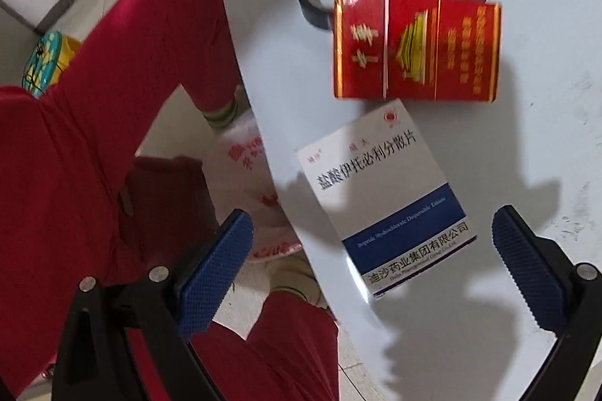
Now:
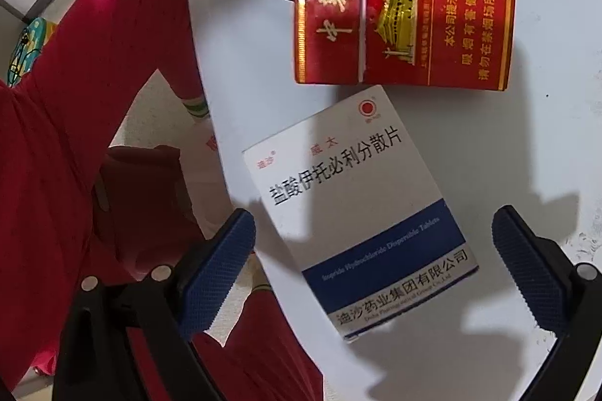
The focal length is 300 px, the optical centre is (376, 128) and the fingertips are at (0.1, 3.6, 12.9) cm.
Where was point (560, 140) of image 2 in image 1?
[543, 139]
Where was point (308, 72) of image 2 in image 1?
[344, 90]
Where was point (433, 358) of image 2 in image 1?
[443, 320]
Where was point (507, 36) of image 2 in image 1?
[495, 60]
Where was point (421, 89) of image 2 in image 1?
[430, 102]
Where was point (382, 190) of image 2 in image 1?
[402, 177]
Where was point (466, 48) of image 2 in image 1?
[463, 70]
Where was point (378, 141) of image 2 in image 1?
[399, 141]
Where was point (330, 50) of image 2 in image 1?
[361, 73]
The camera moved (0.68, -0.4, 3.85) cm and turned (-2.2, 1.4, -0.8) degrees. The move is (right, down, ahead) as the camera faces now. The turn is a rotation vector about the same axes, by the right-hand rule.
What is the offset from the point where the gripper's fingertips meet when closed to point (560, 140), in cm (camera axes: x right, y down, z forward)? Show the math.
Match in image 1: (543, 139)
Lens distortion: too large to triangulate
Depth ≈ 13.5 cm
Right of the camera ≈ 9.7 cm
Down from the camera ≈ 0.7 cm
Offset = (right, down, depth) - fingertips = (9.7, 0.7, 13.5) - (0.1, 3.6, 12.9) = (9.6, -2.9, 0.6) cm
Between the fingers? no
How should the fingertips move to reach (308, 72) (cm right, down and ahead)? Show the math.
Match in image 1: (344, 90)
Lens distortion: too large to triangulate
Depth ≈ 11.3 cm
Right of the camera = (x - centre x) · depth / focal length = (308 - 376) · 11.3 / 300 = -2.6 cm
Down from the camera = (y - centre y) · depth / focal length = (72 - 128) · 11.3 / 300 = -2.1 cm
Offset = (right, down, depth) - fingertips = (-2.6, -2.1, 11.3) - (0.1, 3.6, 12.9) = (-2.7, -5.7, -1.6) cm
Between the fingers? no
